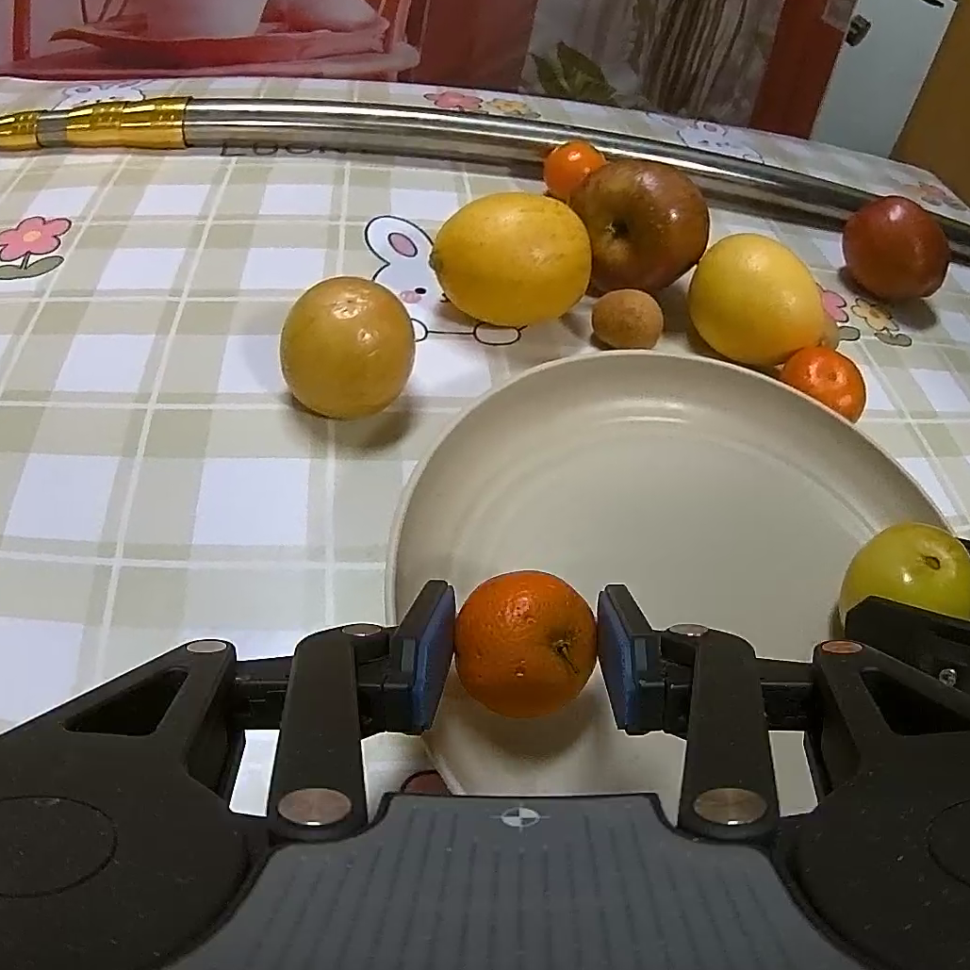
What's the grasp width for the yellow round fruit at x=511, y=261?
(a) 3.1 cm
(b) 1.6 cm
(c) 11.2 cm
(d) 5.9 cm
d
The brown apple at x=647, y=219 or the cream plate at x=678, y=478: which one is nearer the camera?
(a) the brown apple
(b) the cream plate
b
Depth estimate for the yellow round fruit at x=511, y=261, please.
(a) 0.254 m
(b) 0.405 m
a
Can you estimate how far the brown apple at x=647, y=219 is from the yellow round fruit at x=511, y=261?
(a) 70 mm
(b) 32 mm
a
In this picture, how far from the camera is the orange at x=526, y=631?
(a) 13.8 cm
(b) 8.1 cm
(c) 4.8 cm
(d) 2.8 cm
a
